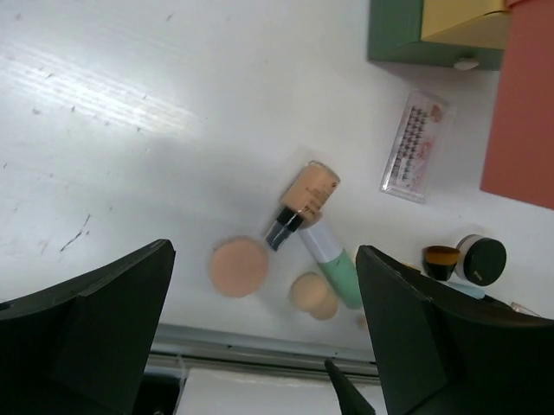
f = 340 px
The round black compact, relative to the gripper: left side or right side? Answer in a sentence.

Relative to the end effector, the round black compact falls on the right.

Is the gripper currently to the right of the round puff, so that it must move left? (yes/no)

yes

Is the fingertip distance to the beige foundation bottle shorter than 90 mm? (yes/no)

no

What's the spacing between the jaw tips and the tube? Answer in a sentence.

From the fingertips, the distance to the tube comes to 216 mm.

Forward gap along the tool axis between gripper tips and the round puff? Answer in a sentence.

Measured along the approach axis, the fingertips are short of the round puff by 90 mm.

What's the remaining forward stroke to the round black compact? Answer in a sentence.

Counting only the direction the gripper points, the round black compact is ahead of the jaw tips by 140 mm.

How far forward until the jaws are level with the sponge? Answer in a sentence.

The approach depth from the fingertips to the sponge is about 78 mm.

